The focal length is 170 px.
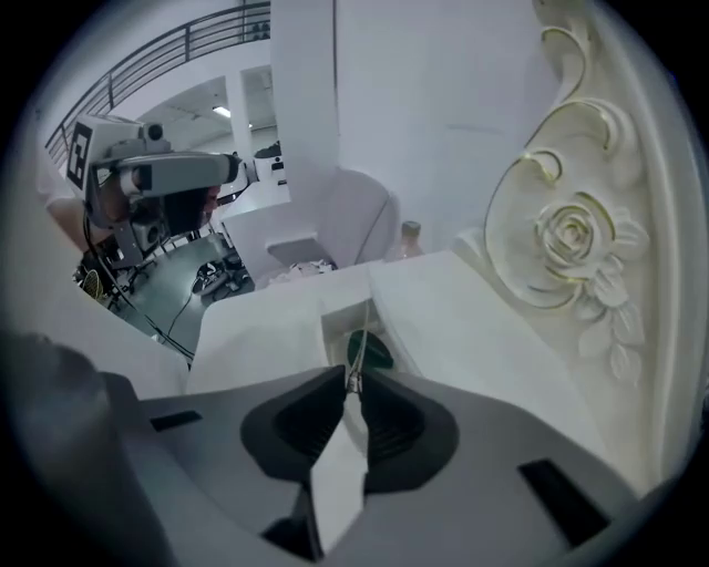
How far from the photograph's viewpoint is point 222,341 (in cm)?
21.5

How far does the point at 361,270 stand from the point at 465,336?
0.222 meters

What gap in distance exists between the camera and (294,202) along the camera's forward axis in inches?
27.21

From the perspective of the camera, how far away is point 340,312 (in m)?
0.174

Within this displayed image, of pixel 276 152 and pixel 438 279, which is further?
pixel 276 152

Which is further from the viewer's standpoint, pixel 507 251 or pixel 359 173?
pixel 359 173

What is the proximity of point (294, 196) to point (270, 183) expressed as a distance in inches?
28.35

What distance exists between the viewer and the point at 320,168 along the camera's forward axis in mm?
625

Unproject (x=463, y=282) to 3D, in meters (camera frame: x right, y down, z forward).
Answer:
(0.120, -0.003, 0.166)

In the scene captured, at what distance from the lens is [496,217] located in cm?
13.0

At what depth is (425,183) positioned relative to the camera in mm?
255

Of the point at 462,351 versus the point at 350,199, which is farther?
the point at 350,199

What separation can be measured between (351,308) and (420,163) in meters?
0.282

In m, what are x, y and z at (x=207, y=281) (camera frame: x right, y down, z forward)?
(-1.465, -0.036, 1.334)

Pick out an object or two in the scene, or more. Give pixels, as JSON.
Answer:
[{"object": "thin stick", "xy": [362, 344]}]

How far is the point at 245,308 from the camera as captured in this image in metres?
0.262

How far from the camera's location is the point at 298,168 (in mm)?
605

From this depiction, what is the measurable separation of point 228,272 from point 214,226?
808 millimetres
